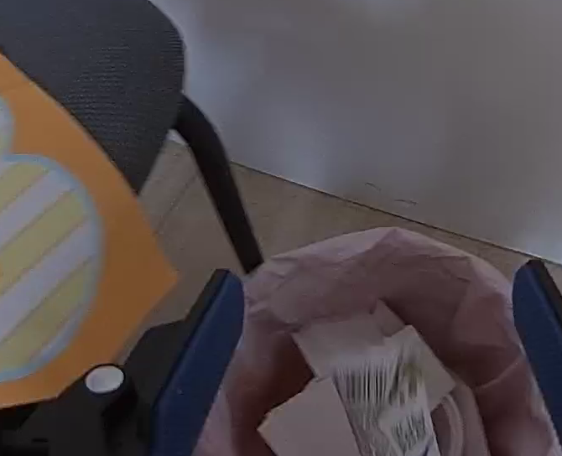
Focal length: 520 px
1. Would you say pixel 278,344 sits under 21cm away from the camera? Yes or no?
No.
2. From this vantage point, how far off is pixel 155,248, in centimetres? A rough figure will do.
23cm.
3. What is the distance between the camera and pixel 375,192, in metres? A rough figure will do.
0.71m.
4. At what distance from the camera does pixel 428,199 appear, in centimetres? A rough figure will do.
68cm.
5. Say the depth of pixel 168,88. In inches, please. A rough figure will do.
9in.
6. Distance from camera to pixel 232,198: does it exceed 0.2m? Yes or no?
Yes.
